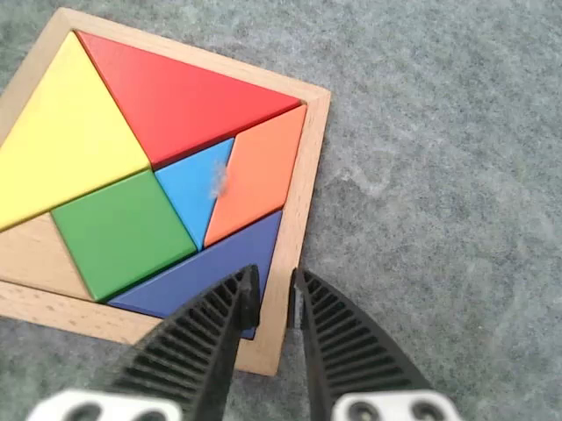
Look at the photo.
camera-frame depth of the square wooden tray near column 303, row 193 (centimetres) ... 16
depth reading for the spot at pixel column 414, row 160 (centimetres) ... 18
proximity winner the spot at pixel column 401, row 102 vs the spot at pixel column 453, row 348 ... spot at pixel column 453, row 348
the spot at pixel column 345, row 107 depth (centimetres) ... 18
